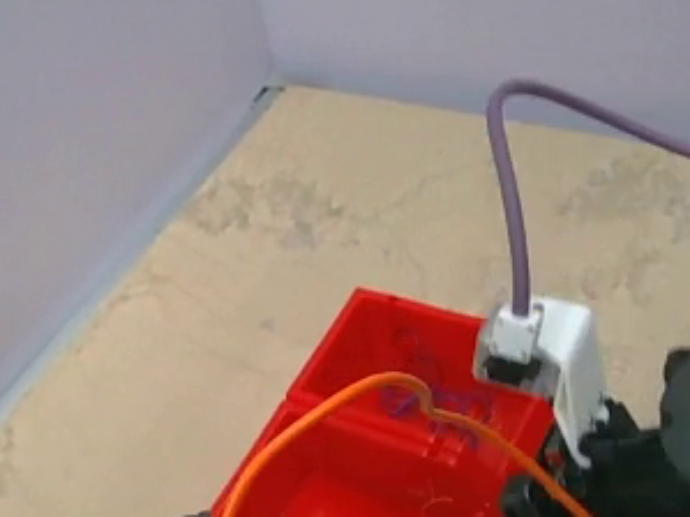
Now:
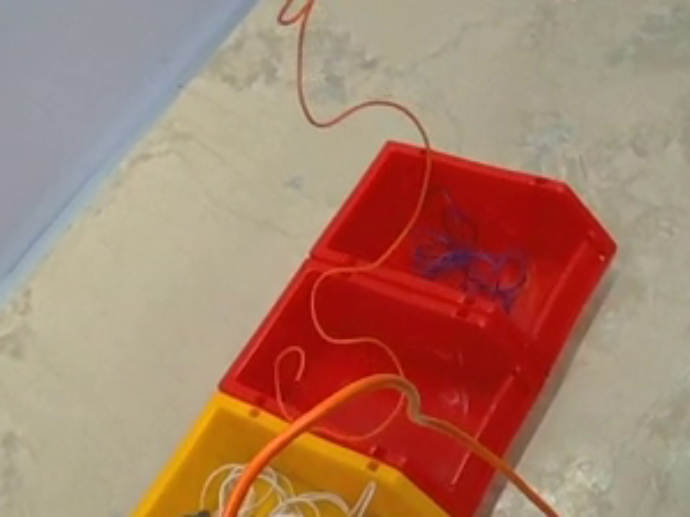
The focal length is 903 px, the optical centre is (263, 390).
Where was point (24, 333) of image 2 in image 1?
[5, 470]
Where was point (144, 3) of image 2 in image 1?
[123, 156]
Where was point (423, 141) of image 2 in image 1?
[390, 287]
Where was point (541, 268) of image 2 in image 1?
[504, 406]
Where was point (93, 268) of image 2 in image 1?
[74, 406]
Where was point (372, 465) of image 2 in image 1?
out of view
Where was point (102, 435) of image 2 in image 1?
out of view
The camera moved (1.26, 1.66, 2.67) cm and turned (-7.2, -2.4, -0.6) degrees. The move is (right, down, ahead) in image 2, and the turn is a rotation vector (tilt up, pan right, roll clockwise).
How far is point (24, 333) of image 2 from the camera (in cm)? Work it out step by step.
In image 1: (5, 470)
Lens distortion: small
With the camera's turn undone = (5, 470) rotated by (7.2, 2.4, 0.6) degrees = (46, 354)
Parallax in x = 46 - 24 = 22 px
Pixels from centre = 46 - 263 = -217 px
Depth = (focal length * move right - pixels from centre * move ahead) / parallax = (903 * 1.26 - (-217) * 2.67) / 22 = (1137.78 - (-579.39)) / 22 = 1717.17 / 22 = 78.1 cm
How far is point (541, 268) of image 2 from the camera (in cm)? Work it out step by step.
In image 1: (504, 406)
Lens distortion: small
With the camera's turn undone = (504, 406) rotated by (7.2, 2.4, 0.6) degrees = (547, 294)
Parallax in y = 294 - 268 = 26 px
Pixels from centre = 294 - 390 = -96 px
Depth = (focal length * move down - pixels from centre * move ahead) / parallax = (903 * 1.66 - (-96) * 2.67) / 26 = (1498.98 - (-256.32)) / 26 = 1755.3 / 26 = 67.5 cm
